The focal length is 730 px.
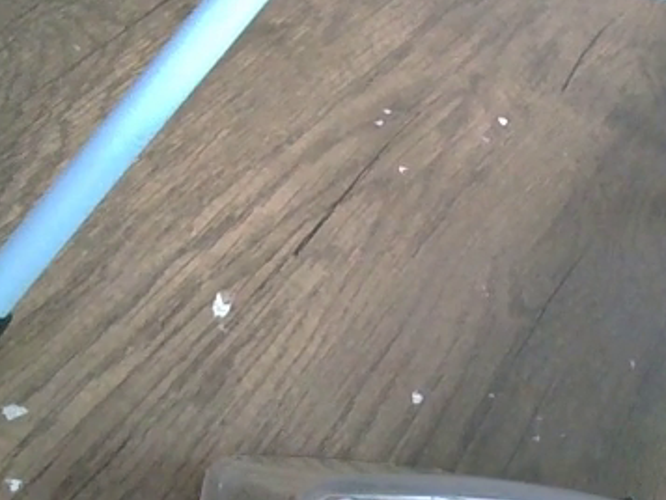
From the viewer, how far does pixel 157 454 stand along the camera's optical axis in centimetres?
25.2

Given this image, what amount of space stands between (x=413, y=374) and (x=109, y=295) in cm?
12.0

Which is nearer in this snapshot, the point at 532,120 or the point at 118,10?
the point at 118,10

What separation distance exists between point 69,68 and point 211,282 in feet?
0.33

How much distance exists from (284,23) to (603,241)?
18.8 centimetres

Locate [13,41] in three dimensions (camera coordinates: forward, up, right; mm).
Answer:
(295, 79, -120)

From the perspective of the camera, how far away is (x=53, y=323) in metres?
0.26

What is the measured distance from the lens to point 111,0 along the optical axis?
12.48 inches

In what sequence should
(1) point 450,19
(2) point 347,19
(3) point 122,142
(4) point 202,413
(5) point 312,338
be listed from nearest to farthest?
(3) point 122,142, (4) point 202,413, (5) point 312,338, (2) point 347,19, (1) point 450,19

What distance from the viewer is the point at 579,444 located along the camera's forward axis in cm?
30.9

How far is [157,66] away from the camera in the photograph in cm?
20.7

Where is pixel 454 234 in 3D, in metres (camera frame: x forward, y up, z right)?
(0.330, 0.007, 0.056)

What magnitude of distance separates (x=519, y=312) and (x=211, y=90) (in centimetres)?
16.5

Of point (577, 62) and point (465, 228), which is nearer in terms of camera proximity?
point (465, 228)

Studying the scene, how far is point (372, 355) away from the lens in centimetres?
29.3

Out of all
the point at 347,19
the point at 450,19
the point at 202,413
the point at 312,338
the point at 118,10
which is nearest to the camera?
the point at 202,413

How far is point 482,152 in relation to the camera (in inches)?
14.00

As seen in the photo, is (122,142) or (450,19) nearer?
(122,142)

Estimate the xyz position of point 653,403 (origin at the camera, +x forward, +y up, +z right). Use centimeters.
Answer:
(33.2, -7.3, 15.3)

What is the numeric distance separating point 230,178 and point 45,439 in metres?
0.12

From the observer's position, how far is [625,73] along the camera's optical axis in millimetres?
418

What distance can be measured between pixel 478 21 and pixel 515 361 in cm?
18.7

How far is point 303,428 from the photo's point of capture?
0.27 m
